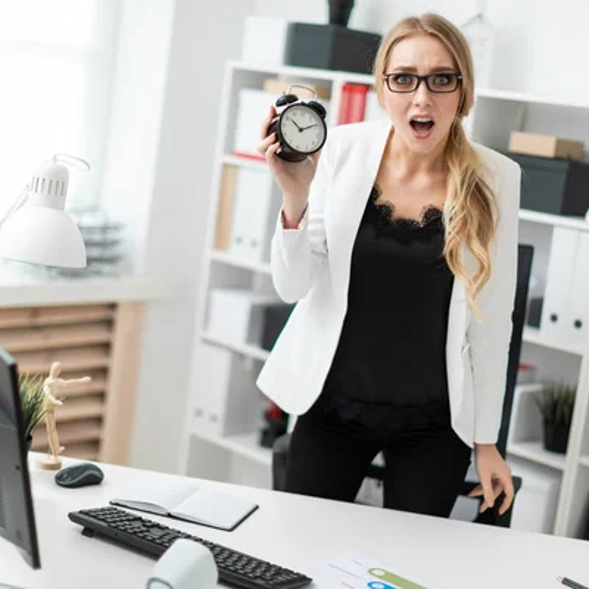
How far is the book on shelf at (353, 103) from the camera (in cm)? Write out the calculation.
Edge pixels: (356, 83), (350, 123)
Actual span ~ 13.0 cm
Span in the image = sqrt((356 - 350)**2 + (123 - 83)**2) = 40 px
Focal length ~ 1120 px
Distance = focal length * actual span / span in the image = 1120 * 13.0 / 40 = 364.0 cm
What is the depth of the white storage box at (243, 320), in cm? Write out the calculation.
Edge pixels: (208, 303), (281, 303)
Actual span ~ 25.5 cm
Span in the image = 281 - 208 = 73 px
Distance = focal length * actual span / span in the image = 1120 * 25.5 / 73 = 391.2 cm
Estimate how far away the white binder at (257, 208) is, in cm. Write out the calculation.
Edge pixels: (261, 168), (249, 261)
Actual span ~ 32.2 cm
Span in the image = sqrt((261 - 249)**2 + (261 - 168)**2) = 94 px
Distance = focal length * actual span / span in the image = 1120 * 32.2 / 94 = 383.7 cm
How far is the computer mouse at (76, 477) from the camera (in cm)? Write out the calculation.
Edge pixels: (54, 480), (103, 472)
Actual span ~ 9.3 cm
Span in the image = sqrt((103 - 54)**2 + (480 - 472)**2) = 50 px
Distance = focal length * actual span / span in the image = 1120 * 9.3 / 50 = 208.3 cm
